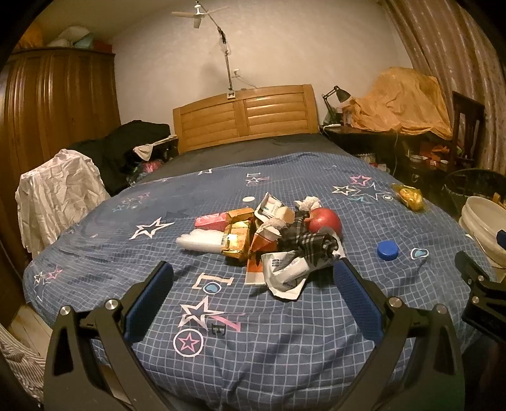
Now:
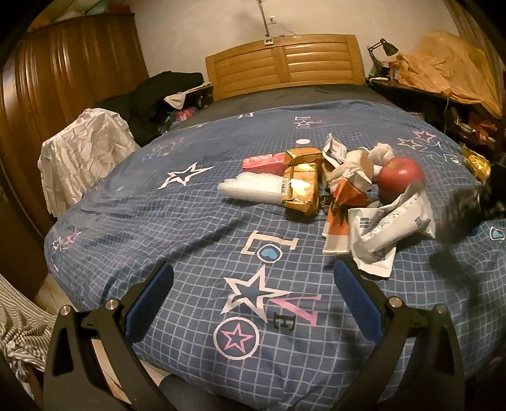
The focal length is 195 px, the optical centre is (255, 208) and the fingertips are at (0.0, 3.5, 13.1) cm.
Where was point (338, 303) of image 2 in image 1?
[254, 317]
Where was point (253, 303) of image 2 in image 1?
[198, 318]
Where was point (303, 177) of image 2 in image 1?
[237, 232]
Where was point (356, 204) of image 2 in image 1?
[269, 250]
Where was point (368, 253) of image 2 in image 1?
[281, 284]
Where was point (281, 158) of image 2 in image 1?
[224, 217]
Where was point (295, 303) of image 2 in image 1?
[225, 317]
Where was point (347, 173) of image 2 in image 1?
[259, 229]
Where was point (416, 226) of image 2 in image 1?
[322, 262]
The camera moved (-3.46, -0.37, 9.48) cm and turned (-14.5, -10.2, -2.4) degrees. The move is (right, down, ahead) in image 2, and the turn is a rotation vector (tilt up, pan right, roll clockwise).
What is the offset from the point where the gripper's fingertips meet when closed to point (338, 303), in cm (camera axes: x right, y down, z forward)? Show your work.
Same point in image 1: (254, 317)
Lens distortion: too large to triangulate
Depth ≈ 14.2 cm
Right of the camera ≈ 7.2 cm
Down from the camera ≈ 8.2 cm
From the fingertips = (right, down, depth) - fingertips = (7.2, 8.2, 14.2) - (0.0, 3.5, 13.1) = (7.2, 4.7, 1.1) cm
Is that point where the fingertips would close? no
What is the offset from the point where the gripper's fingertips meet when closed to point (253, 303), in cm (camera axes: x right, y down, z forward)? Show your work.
Same point in image 1: (198, 318)
Lens distortion: too large to triangulate
Depth ≈ 15.7 cm
Right of the camera ≈ -0.2 cm
Down from the camera ≈ 8.4 cm
From the fingertips = (right, down, depth) - fingertips = (-0.2, 8.4, 15.7) - (0.0, 3.5, 13.1) = (-0.2, 4.9, 2.6) cm
Is that point where the fingertips would close? no
